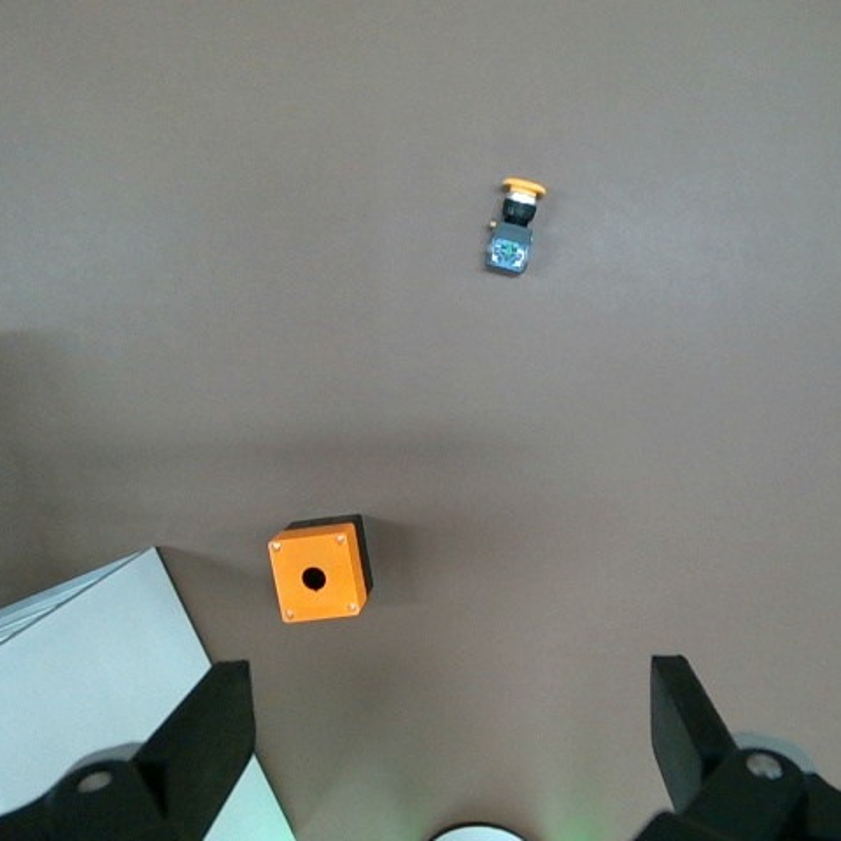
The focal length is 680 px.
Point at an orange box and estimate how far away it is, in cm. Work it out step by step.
Location: (319, 556)
Edges: (313, 520), (328, 617)
Apparent size = √((328 - 313)² + (617 - 520)²) = 98 px
Actual size ≈ 8.9 cm
Depth = focal length · actual size / apparent size = 680 · 8.9 / 98 = 61.8 cm
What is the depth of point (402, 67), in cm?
59.5
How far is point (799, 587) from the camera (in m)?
0.654
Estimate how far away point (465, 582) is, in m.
0.666
